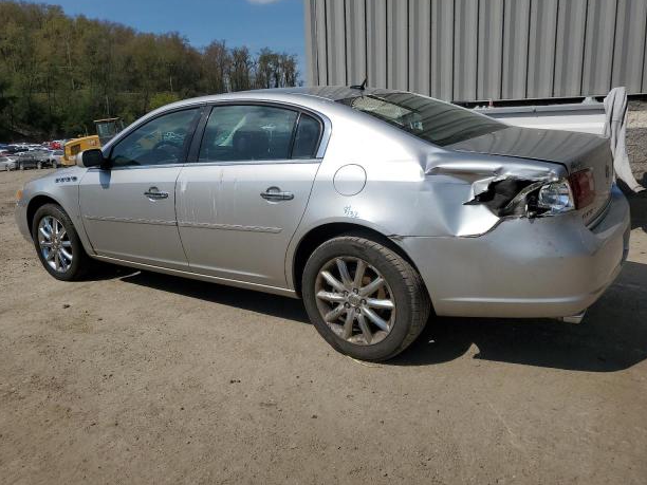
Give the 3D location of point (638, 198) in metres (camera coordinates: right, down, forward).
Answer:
(3.77, -0.53, 7.01)

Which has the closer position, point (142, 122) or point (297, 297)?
point (297, 297)

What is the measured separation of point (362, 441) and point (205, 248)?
1.85 metres

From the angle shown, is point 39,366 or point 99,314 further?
point 99,314

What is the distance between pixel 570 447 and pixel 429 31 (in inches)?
249

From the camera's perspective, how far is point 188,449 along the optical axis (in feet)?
8.76

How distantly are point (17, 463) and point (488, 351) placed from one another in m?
2.53

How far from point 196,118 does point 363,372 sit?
215cm

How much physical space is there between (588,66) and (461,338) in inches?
189

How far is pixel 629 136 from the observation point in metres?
6.69

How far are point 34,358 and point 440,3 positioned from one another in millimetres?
6342

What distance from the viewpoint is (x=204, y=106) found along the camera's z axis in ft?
13.5

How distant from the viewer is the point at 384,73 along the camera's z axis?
8.10 m

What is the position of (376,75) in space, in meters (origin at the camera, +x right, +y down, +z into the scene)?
(0.75, -2.34, 8.15)

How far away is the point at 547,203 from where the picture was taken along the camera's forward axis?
2771 millimetres

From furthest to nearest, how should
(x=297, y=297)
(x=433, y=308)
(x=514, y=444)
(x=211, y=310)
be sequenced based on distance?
(x=211, y=310)
(x=297, y=297)
(x=433, y=308)
(x=514, y=444)

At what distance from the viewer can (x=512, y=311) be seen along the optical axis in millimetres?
2924

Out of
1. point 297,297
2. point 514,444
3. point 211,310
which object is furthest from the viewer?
point 211,310

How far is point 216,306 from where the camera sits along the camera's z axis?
4.44 m

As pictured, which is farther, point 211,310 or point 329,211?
point 211,310

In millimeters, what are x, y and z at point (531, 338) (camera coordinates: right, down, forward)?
(1271, 589, 3572)

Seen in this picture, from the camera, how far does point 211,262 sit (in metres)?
3.99

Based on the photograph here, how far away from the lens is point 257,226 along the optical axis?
11.9 feet
